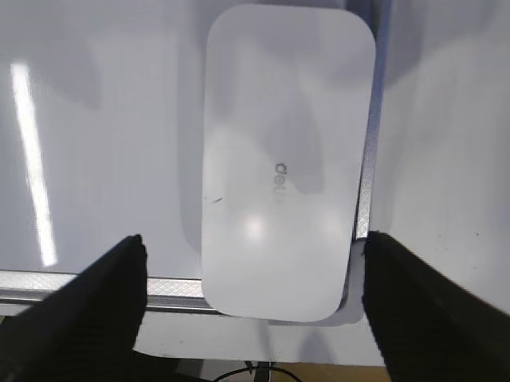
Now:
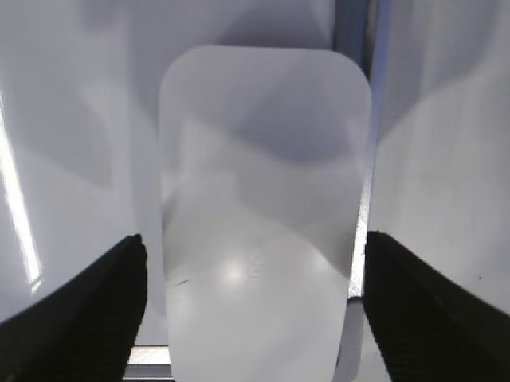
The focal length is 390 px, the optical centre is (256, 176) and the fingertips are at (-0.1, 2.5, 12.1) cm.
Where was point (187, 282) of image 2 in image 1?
[221, 200]
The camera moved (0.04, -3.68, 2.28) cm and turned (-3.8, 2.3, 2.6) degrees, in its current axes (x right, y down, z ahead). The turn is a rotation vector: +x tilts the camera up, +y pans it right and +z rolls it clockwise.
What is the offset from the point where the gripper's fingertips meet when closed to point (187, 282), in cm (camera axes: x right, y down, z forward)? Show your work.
Match in image 1: (221, 200)
Lens distortion: small
Corrected for the turn = (221, 200) rotated by (3.8, -2.3, -2.6) degrees = (206, 176)
Shift in y = 176 − 282 = -106 px
Pixels from centre = 176 − 176 = 0 px
Depth = (focal length × move down − pixels from centre × move ahead) ÷ shift = (390 × (-3.68) − 0 × 2.28) ÷ (-106) = (-1435.2 − 0) ÷ (-106) = -1435.2 ÷ (-106) = 13.5 cm
Right of the camera = (x − centre x) × depth ÷ focal length = (187 − 256) × 13.5 ÷ 390 = -2.4 cm
Down from the camera = (y − centre y) × depth ÷ focal length = (282 − 176) × 13.5 ÷ 390 = 3.7 cm
From the fingertips = (right, down, depth) − fingertips = (-2.4, 3.7, 13.5) − (-0.1, 2.5, 12.1) = (-2.3, 1.2, 1.4) cm
Between the fingers? maybe
